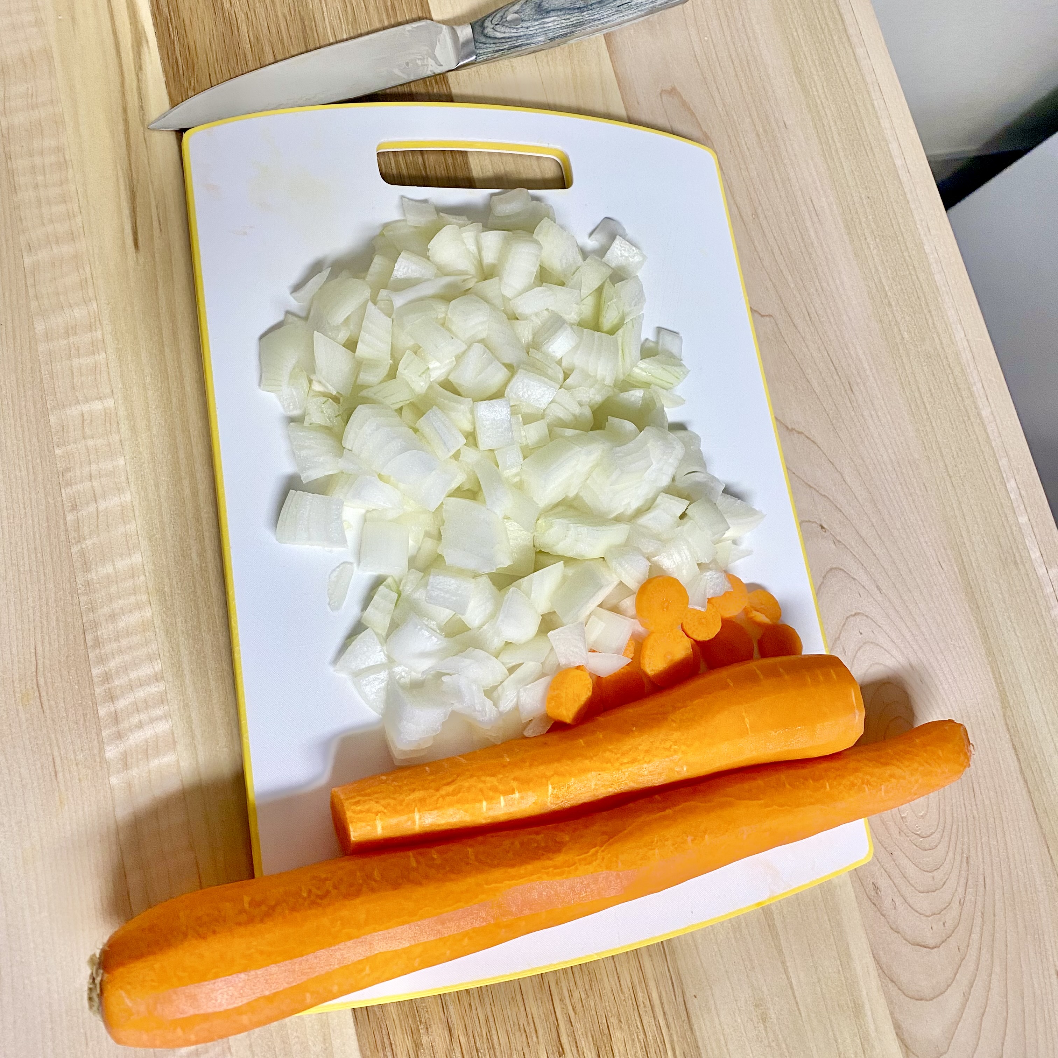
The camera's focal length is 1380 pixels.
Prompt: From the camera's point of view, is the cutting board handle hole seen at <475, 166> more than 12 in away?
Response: yes

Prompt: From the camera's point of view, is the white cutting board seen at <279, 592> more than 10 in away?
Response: yes

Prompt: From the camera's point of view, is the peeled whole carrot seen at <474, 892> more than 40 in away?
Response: no

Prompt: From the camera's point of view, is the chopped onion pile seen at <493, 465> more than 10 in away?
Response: yes

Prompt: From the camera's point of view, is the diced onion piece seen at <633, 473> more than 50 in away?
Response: no

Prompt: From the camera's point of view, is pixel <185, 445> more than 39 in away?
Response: no

